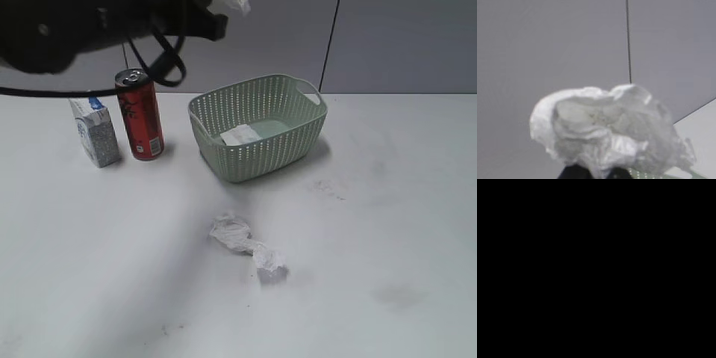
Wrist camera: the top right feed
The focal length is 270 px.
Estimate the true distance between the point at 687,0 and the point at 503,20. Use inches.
13.0 in

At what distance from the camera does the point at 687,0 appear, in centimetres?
49.4 cm

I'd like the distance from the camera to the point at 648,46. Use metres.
0.482 m

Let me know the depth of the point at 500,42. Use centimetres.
33.2 cm

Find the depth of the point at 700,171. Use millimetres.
465 mm

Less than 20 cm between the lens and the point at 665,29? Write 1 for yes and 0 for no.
0

